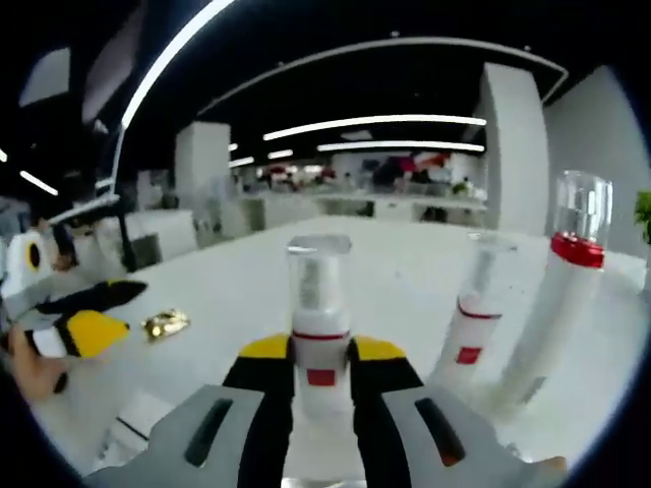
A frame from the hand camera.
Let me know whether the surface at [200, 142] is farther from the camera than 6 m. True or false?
False

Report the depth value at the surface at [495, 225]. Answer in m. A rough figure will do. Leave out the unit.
1.87

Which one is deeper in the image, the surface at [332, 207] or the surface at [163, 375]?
surface at [332, 207]

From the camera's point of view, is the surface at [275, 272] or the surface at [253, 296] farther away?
surface at [275, 272]

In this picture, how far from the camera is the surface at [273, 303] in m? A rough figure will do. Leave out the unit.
0.28

